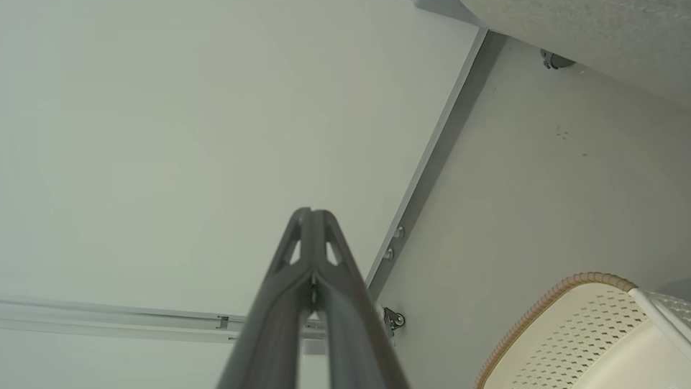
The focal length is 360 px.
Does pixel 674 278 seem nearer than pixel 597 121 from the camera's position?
Yes

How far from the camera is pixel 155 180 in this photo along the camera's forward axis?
0.77 m

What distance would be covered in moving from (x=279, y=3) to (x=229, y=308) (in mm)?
846

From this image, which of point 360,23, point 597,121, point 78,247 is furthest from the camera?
point 78,247

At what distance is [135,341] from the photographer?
86.3 centimetres

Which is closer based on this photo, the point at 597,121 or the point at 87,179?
the point at 597,121

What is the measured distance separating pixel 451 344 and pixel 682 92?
27.52 inches

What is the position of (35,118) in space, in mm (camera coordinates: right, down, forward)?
(-640, -158, 640)

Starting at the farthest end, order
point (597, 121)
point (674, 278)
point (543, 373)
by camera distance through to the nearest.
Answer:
point (597, 121) → point (543, 373) → point (674, 278)

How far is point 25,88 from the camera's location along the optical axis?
0.61m

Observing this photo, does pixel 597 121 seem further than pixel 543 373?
Yes

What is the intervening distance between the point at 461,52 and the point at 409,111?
15.6cm

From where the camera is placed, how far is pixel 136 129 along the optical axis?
702mm

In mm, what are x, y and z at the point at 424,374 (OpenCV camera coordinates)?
(188, 435, 880)

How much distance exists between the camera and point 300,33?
673 millimetres

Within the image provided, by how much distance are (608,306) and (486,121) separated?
46.2 cm

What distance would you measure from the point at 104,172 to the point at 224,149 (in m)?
0.28

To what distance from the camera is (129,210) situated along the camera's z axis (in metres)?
0.80

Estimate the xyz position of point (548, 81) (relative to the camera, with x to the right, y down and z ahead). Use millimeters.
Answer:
(353, -198, 655)

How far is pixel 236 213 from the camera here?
2.845 ft

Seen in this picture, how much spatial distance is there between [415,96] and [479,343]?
20.56 inches

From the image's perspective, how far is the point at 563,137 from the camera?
614 mm

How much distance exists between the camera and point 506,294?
2.233ft
